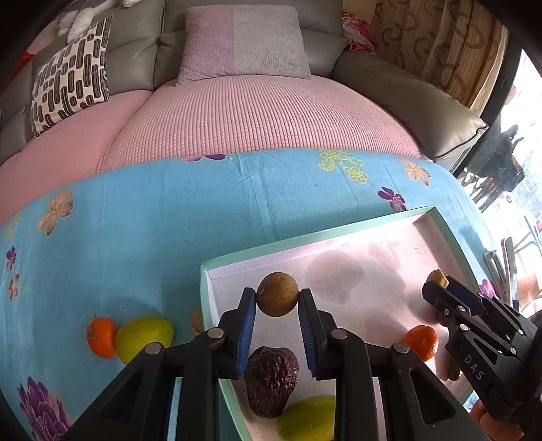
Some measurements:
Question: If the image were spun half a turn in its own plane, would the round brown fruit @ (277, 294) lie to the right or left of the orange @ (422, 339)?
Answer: right

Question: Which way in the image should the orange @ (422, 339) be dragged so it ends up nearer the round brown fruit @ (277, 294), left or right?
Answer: left

